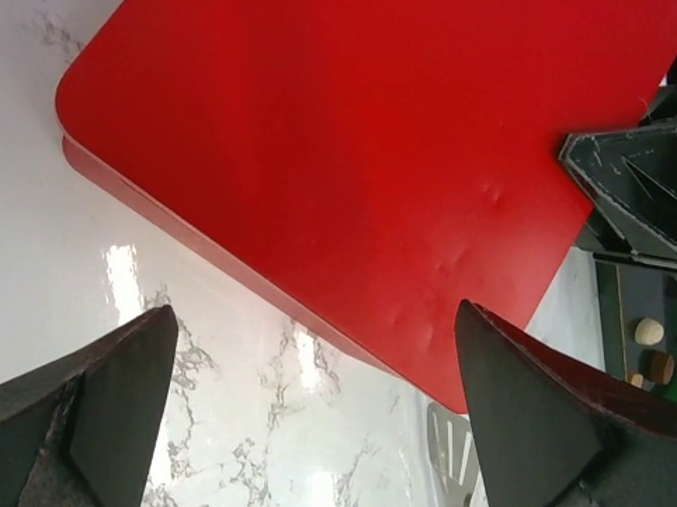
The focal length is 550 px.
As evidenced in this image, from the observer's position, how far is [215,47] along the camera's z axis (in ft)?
0.54

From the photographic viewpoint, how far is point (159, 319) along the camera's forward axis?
13.3 cm

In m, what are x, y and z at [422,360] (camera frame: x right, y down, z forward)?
(0.033, 0.042, 0.219)

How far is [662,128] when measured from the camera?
0.26m

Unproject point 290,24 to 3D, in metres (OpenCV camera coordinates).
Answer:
(-0.016, -0.074, 0.177)

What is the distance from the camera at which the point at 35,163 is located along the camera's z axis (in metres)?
0.20

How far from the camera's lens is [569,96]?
243 mm

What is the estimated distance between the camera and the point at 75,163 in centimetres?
20.2

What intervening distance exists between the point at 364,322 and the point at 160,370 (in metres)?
0.09

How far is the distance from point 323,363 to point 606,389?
226mm

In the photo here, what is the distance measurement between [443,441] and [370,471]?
69mm

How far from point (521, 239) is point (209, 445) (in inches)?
6.91

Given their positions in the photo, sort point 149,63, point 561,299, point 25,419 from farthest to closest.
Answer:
1. point 561,299
2. point 149,63
3. point 25,419

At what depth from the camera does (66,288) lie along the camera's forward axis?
212mm

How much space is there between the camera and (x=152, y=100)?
15.7cm

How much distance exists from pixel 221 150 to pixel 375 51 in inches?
2.67

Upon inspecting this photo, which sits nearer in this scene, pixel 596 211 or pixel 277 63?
pixel 277 63

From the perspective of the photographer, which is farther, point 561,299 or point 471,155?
point 561,299

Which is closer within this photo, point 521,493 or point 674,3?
point 521,493

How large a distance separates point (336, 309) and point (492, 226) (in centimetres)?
7.8

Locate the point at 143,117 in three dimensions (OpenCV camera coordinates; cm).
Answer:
(-5.6, -3.9, 15.6)

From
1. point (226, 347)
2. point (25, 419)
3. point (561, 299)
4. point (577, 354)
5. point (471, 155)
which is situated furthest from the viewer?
point (577, 354)

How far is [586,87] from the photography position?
0.25 metres
